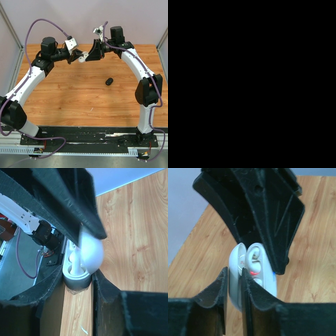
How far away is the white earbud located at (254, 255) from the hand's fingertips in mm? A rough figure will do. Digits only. 24
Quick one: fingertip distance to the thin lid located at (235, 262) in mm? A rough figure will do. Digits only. 15
